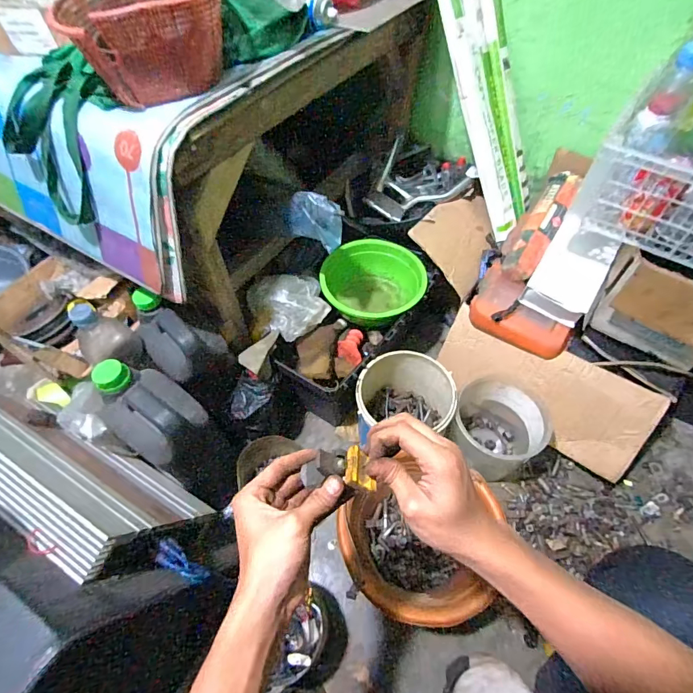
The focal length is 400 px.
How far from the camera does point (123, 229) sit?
588mm

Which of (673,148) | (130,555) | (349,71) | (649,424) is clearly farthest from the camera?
(349,71)

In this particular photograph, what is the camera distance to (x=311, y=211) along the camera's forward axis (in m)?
0.701

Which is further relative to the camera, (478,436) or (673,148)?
(478,436)

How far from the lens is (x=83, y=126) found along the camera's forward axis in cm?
52.9

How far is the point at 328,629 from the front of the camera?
68.0 centimetres

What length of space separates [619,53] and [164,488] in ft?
3.655

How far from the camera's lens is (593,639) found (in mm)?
282

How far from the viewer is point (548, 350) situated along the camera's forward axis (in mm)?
783

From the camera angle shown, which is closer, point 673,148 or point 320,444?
point 673,148

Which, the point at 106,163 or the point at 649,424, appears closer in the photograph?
the point at 106,163

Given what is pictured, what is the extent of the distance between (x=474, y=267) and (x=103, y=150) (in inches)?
28.11

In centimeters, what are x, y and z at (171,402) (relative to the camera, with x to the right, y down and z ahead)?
(-28.0, 9.0, 65.0)

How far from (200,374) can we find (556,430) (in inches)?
26.73

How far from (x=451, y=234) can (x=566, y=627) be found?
75.7cm

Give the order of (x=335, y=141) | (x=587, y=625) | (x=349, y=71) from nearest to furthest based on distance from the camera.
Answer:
(x=587, y=625) → (x=349, y=71) → (x=335, y=141)

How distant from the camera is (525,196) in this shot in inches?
36.70

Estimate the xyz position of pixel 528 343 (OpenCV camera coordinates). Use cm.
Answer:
(35.8, -0.6, 79.0)

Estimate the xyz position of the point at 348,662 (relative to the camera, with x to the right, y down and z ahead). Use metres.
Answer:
(0.004, 0.517, 0.658)

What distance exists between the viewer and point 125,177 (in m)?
0.533

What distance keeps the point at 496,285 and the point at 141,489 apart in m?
0.732

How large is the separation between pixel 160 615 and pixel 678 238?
2.922 feet

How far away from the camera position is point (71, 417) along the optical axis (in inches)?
25.09
